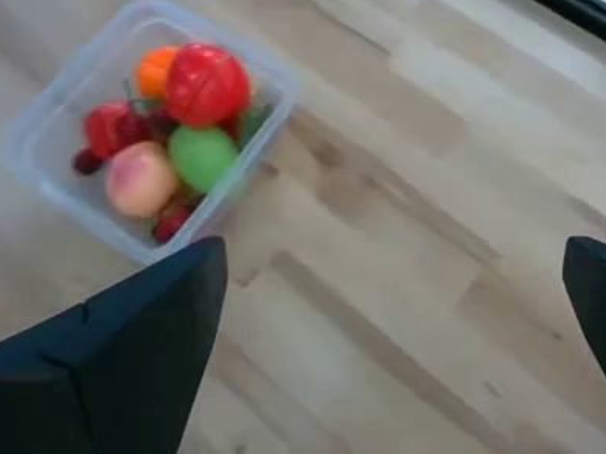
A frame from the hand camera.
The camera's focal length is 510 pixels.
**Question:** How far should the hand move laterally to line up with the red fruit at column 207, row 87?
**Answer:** 4.8 in left

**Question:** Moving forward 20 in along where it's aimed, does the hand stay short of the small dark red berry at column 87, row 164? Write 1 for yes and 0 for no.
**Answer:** 0

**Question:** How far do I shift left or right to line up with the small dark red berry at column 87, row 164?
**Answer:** 9.2 in left

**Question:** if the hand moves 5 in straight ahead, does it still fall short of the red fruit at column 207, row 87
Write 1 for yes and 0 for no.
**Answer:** 1

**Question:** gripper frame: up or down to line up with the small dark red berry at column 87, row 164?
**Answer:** down

